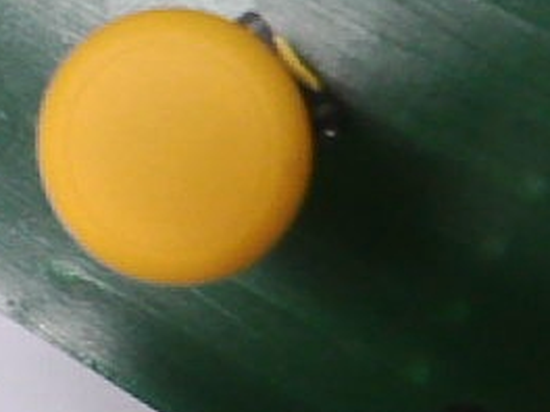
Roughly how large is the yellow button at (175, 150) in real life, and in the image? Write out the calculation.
Physical size: about 3.8 cm
Opposite edges: (175, 11), (175, 284)
Size in pixels = 284 - 11 = 273 px
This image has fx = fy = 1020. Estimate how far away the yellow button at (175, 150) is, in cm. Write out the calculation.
Distance from the camera = focal length * physical size / size in pixels = 1020 * 3.8 / 273 = 14.2 cm
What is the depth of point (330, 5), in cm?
20.8
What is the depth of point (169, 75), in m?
0.14
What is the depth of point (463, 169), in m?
0.21
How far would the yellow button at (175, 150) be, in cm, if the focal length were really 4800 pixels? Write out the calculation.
Distance from the camera = focal length * physical size / size in pixels = 4800 * 3.8 / 273 = 66.8 cm
